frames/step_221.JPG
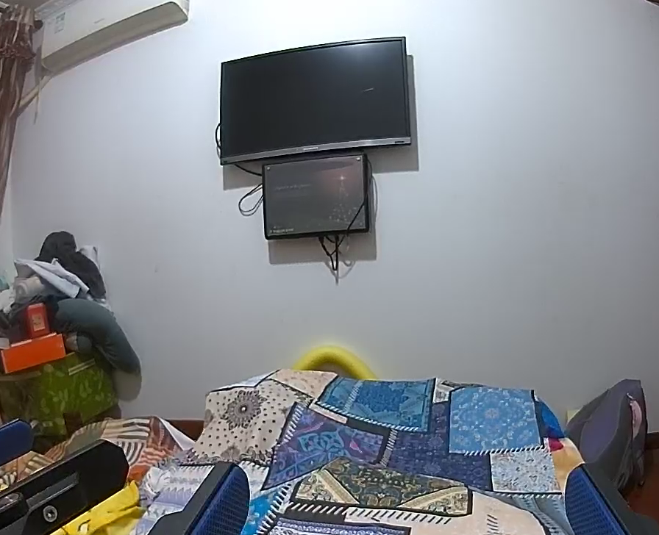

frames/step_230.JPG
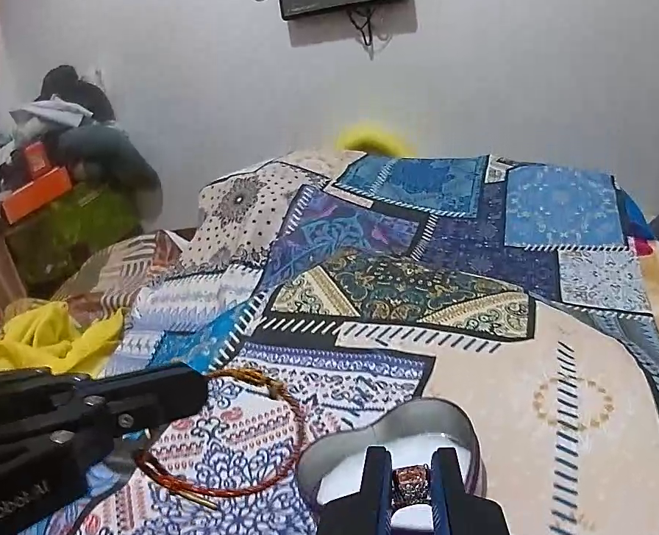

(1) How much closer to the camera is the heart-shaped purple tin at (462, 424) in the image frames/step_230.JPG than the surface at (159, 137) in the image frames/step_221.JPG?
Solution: 5.3 ft
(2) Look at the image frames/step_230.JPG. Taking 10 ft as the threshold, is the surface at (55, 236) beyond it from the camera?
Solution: No
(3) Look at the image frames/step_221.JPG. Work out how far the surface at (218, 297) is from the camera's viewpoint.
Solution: Roughly 6.0 ft
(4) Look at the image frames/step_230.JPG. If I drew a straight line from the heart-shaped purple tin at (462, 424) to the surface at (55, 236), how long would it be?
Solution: Roughly 5.6 ft
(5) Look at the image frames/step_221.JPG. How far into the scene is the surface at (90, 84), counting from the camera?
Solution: Roughly 6.4 ft
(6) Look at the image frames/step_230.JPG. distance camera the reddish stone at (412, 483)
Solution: Roughly 0.4 ft
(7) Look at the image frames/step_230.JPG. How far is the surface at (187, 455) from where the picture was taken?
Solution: Roughly 1.0 ft
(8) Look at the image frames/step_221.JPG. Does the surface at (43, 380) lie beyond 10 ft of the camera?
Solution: No
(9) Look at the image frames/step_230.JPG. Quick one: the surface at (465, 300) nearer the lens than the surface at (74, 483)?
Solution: No
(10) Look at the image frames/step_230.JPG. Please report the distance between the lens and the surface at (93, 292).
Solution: Roughly 3.7 ft
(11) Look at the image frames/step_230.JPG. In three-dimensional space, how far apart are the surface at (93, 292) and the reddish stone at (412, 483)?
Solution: Roughly 4.0 ft
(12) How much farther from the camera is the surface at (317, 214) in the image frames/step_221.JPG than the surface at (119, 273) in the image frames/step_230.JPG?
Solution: 1.7 ft
